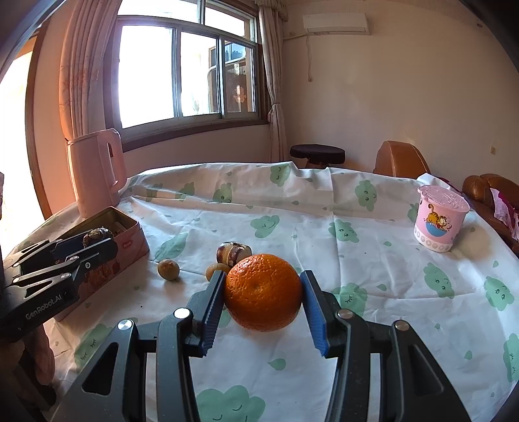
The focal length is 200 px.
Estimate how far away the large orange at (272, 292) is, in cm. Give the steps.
Actual size ≈ 4.1 cm
Edge pixels: (224, 292), (302, 292)
Size in pixels = 302 - 224 = 78 px
Distance = focal length · actual size / size in pixels = 200 · 4.1 / 78 = 10.5 cm
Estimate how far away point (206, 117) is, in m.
1.515
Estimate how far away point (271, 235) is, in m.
0.290
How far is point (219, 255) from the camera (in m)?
0.220
